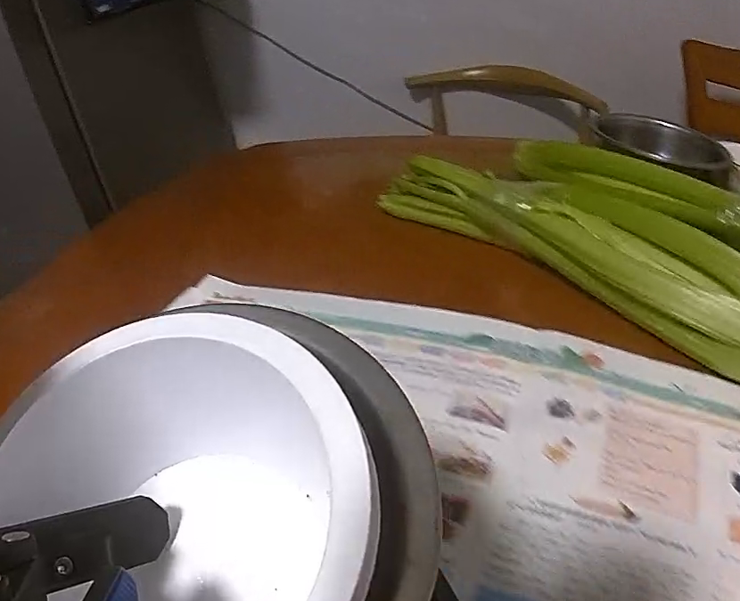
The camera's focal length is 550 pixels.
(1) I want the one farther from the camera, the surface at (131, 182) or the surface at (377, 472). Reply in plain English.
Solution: It's the surface at (131, 182).
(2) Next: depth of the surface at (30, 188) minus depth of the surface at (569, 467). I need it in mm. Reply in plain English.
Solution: Close to 613mm.
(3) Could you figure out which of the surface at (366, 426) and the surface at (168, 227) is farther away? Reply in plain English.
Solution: The surface at (168, 227), by depth.
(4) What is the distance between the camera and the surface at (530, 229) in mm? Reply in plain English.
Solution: Maybe 413mm.
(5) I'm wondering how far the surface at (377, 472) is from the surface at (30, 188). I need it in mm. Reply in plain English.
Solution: Looks like 1029mm.
